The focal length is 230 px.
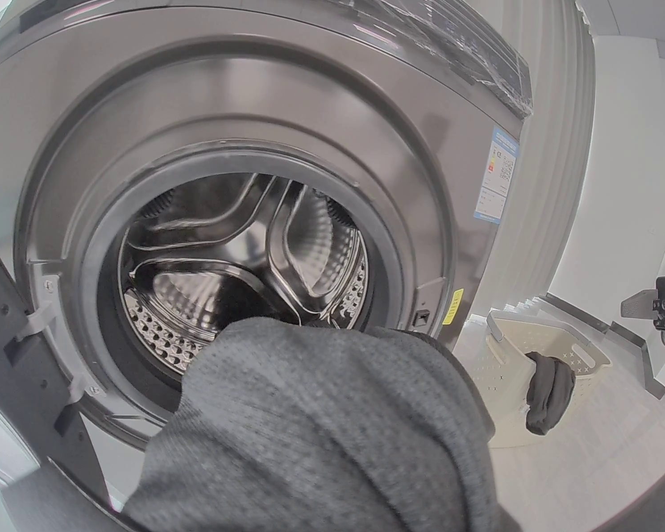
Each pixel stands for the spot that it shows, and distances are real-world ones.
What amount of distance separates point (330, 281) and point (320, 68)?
0.48m

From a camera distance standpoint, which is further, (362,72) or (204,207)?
(204,207)

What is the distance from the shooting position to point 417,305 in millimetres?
263

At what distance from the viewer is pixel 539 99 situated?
2.357 feet

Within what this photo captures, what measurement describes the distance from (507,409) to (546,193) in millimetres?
1332

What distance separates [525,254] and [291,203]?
145.1 centimetres

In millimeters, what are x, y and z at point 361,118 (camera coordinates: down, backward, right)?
(-115, -162, 20)

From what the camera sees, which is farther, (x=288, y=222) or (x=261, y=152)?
(x=288, y=222)

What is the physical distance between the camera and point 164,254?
1.336 ft

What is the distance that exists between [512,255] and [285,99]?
1.42 meters

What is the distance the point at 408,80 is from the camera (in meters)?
0.15

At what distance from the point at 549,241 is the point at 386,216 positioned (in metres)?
1.88

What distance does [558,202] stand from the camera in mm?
1121

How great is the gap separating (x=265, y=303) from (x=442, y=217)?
0.41 m

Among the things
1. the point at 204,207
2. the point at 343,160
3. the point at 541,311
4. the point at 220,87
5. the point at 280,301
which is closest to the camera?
the point at 220,87

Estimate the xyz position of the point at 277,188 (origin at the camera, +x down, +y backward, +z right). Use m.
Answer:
(-0.145, -0.427, -0.105)

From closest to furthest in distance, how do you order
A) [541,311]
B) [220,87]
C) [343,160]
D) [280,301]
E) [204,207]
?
[220,87] < [343,160] < [204,207] < [280,301] < [541,311]

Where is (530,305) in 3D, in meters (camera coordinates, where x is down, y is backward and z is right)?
(0.325, -1.532, 1.691)

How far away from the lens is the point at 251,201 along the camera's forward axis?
1.361 ft

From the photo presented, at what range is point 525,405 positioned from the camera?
361 mm

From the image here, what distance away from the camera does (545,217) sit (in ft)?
3.63

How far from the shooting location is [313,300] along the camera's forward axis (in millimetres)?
565

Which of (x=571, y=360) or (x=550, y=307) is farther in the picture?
(x=550, y=307)
